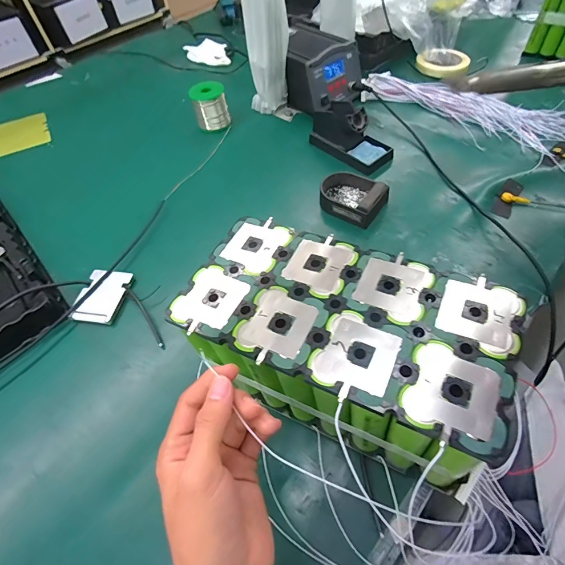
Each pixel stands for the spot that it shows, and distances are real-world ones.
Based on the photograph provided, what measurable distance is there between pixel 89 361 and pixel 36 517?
16.5cm

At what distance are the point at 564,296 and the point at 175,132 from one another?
4.175 feet

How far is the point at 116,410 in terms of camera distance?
41.6 centimetres

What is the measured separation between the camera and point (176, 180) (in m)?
0.763

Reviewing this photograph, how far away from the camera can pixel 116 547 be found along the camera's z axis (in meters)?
0.343

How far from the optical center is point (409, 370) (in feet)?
0.814

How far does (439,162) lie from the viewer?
0.608 meters

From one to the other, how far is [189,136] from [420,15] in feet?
1.808

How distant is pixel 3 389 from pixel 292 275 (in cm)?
40.4

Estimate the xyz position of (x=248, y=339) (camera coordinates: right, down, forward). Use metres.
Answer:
(-0.027, 0.046, 0.283)

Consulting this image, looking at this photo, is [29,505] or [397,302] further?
[29,505]

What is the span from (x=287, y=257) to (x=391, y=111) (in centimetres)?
51.9

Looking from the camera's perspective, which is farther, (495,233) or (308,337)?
(495,233)

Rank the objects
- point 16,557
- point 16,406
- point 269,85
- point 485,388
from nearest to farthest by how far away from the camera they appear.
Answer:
point 485,388, point 16,557, point 16,406, point 269,85

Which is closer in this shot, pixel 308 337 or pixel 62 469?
pixel 308 337

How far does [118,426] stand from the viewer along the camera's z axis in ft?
1.331

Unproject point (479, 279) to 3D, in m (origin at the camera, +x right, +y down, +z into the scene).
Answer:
(0.164, -0.002, 0.285)

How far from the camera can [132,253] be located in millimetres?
543

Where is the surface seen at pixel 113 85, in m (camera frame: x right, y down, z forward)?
(-0.425, -0.500, 0.908)

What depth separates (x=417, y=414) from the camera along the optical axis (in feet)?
0.753

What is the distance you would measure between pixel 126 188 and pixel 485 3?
44.70 inches

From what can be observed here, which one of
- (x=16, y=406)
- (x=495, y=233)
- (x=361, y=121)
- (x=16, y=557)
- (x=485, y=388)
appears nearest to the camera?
(x=485, y=388)

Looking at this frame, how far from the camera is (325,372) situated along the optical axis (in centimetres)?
25.7
